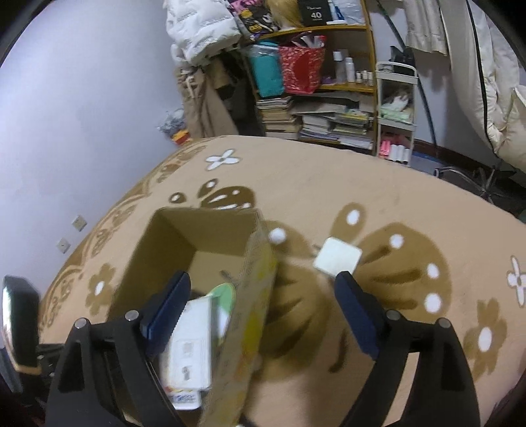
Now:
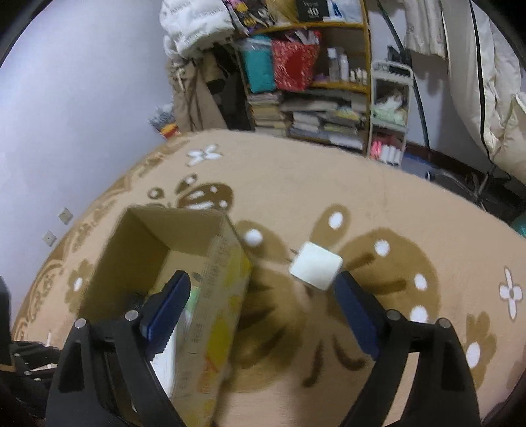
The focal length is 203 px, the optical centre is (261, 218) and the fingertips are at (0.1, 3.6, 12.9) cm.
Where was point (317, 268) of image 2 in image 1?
[338, 261]
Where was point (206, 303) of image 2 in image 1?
[244, 296]
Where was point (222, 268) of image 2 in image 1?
[256, 263]
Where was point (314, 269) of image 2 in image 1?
[336, 262]
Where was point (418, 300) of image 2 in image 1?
[431, 288]
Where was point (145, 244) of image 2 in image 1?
[174, 245]
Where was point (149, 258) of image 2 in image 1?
[177, 258]
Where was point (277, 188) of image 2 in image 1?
[296, 189]
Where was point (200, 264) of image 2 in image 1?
[229, 262]
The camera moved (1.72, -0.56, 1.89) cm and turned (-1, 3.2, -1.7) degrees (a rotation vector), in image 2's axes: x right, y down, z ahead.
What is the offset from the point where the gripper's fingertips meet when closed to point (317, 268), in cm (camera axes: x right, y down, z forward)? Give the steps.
Match in image 1: (338, 261)
Lens distortion: small
Corrected for the turn = (338, 261) rotated by (1, -3.2, 1.7) degrees = (324, 259)
Shift in y = 259 - 268 = -9 px, too small to triangulate
Estimated depth: about 21.7 cm
Right of the camera: about 6.2 cm
Down from the camera: about 5.6 cm
From the fingertips = (right, down, depth) - fingertips = (6.2, 5.6, 21.7) - (0.1, 3.6, 12.9) = (6.1, 2.0, 8.8) cm
Would closing now pinch that exact spot? no
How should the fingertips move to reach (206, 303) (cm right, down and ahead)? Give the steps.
Match in image 1: (244, 296)
Lens distortion: too large to triangulate
Estimated depth: about 13.9 cm
Right of the camera: about -4.1 cm
Down from the camera: about 6.4 cm
From the fingertips = (right, down, depth) - fingertips = (-4.1, 6.4, 13.9) - (0.1, 3.6, 12.9) = (-4.2, 2.8, 1.0) cm
Would closing now pinch that exact spot? no
